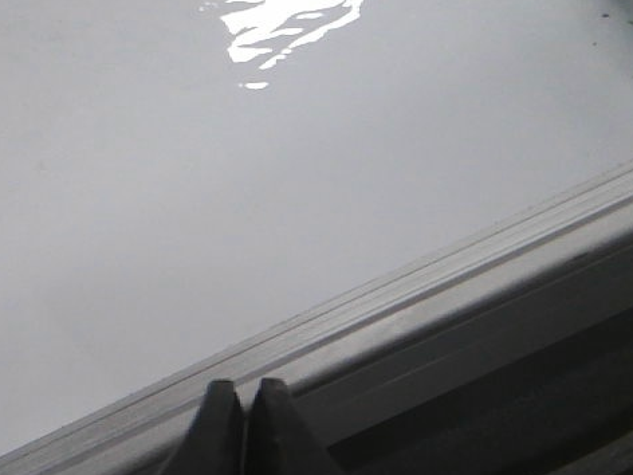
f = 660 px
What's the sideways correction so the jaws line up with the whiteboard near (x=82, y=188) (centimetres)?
left 5.1
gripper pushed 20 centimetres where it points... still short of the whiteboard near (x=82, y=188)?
No
